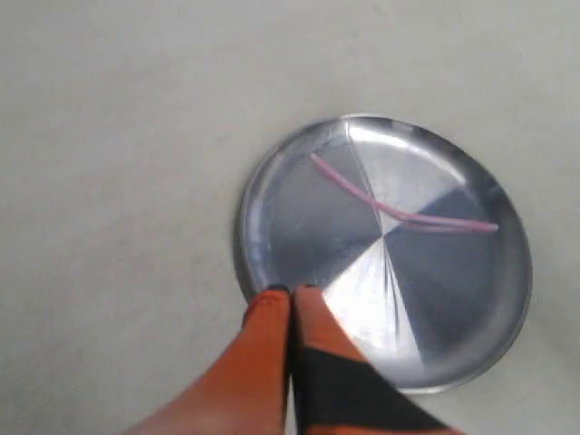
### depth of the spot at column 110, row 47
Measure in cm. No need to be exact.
48

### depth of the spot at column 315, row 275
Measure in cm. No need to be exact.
38

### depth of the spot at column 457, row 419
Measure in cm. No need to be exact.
34

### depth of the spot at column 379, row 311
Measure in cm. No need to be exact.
37

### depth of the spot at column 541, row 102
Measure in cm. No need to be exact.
51

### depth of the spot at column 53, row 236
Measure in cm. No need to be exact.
37

